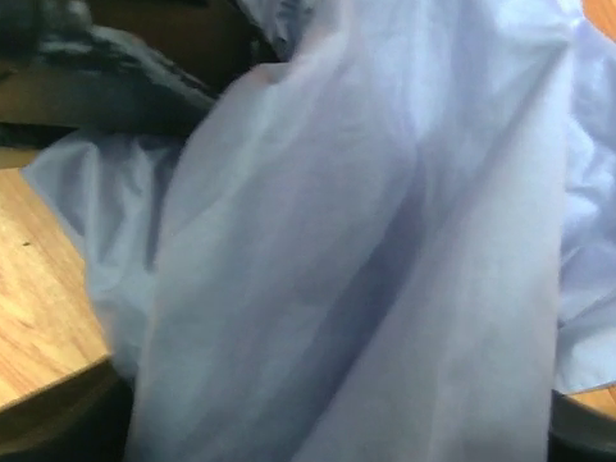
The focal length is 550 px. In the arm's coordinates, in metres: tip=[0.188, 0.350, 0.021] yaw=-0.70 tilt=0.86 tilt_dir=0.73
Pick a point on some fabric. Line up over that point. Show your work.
Fabric: pixel (474, 202)
Where the gripper would land: (298, 337)
Error right in the image ≈ 0.019 m
Error up in the image ≈ 0.030 m
Image right, in the arm's axes = (cos(yaw), sin(yaw)) = (cos(-0.70), sin(-0.70)) = (0.765, -0.644)
Image up, in the arm's axes = (-sin(yaw), cos(yaw)) = (0.644, 0.765)
Move = error right * image right + error up * image up = 0.019 * (0.765, -0.644) + 0.030 * (0.644, 0.765) = (0.034, 0.011) m
New position = tip + move = (0.188, 0.350) + (0.034, 0.011) = (0.222, 0.361) m
Distance to move = sqrt(0.034^2 + 0.011^2) = 0.036 m
Lined up to begin with (within 0.02 m)? 0.036 >= 0.02, so no
